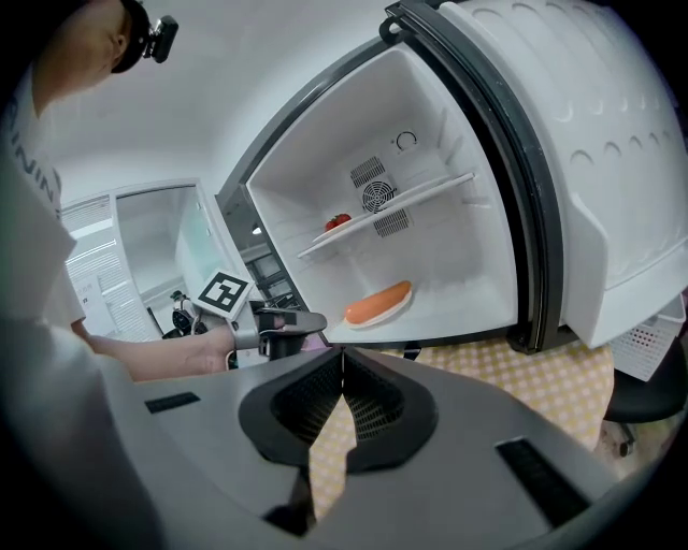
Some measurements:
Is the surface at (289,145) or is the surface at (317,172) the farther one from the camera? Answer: The surface at (317,172).
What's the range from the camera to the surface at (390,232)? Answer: 39.6 cm.
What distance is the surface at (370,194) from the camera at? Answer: 36.7 cm.
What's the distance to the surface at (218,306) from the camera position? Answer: 17.0 cm.
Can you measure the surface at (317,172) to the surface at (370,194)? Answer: 14.2 cm.
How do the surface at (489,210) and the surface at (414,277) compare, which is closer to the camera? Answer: The surface at (489,210).
